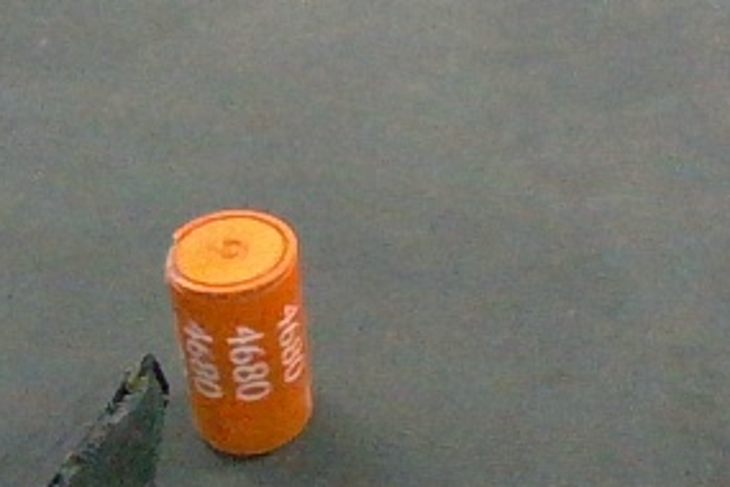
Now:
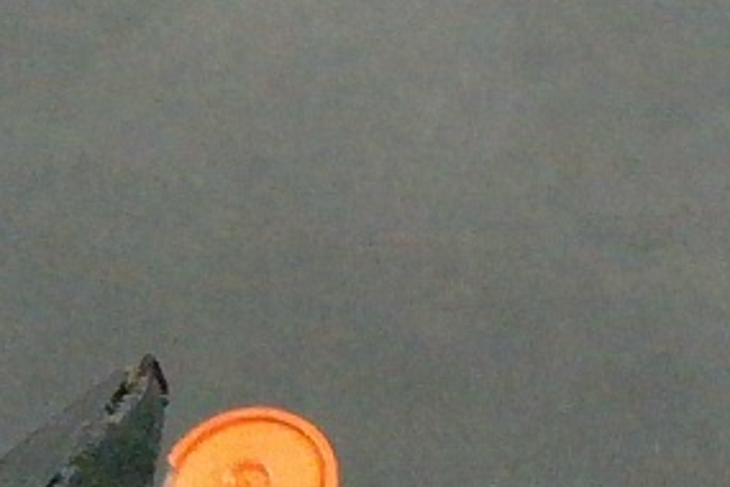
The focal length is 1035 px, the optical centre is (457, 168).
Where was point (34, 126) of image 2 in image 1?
[87, 91]
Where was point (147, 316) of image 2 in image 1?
[167, 215]
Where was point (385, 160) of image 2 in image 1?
[375, 121]
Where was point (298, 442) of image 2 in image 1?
[270, 229]
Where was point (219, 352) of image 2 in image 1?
hidden
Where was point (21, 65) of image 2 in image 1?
[80, 51]
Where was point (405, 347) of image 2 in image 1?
[375, 242]
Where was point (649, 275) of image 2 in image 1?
[584, 204]
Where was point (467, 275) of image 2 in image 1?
[432, 198]
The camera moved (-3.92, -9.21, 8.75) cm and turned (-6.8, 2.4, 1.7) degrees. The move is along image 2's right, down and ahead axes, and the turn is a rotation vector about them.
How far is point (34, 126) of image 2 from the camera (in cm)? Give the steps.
Match in image 1: (87, 91)
Lens distortion: small
With the camera's turn undone = (87, 91) rotated by (6.8, -2.4, -1.7) degrees = (27, -24)
Shift in y = -24 - 126 = -150 px
Pixels from centre = -24 - 168 = -192 px
Depth = (focal length * move down - pixels from centre * move ahead) / shift = (1035 * (-9.21) - (-192) * 8.75) / (-150) = (-9532.35 - (-1680)) / (-150) = -7852.35 / (-150) = 52.3 cm
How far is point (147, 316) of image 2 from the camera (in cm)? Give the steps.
Match in image 1: (167, 215)
Lens distortion: small
With the camera's turn undone = (167, 215) rotated by (6.8, -2.4, -1.7) degrees = (119, 101)
Shift in y = 101 - 316 = -215 px
Pixels from centre = 101 - 168 = -67 px
Depth = (focal length * move down - pixels from centre * move ahead) / shift = (1035 * (-9.21) - (-67) * 8.75) / (-215) = (-9532.35 - (-586.25)) / (-215) = -8946.1 / (-215) = 41.6 cm
